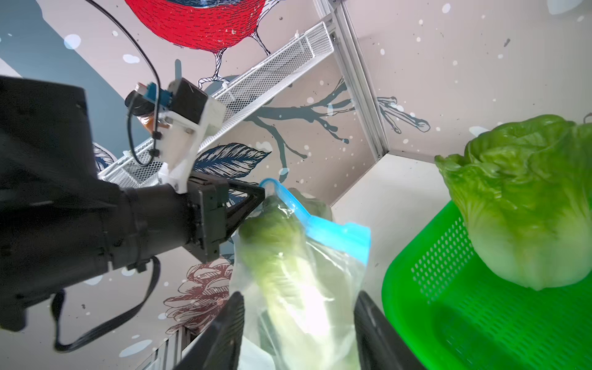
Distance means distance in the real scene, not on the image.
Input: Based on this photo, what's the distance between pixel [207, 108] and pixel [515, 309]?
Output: It comes to 0.413m.
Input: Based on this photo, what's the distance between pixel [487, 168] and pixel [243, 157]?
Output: It comes to 0.439m.
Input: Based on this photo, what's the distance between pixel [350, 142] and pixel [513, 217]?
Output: It comes to 0.444m.
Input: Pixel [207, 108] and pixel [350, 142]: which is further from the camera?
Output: Farther: pixel [350, 142]
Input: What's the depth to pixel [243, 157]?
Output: 0.505m.
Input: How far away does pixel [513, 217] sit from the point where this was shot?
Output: Roughly 0.215m.
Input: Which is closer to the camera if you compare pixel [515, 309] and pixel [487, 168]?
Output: Pixel [487, 168] is closer.
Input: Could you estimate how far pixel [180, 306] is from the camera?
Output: About 0.527m.
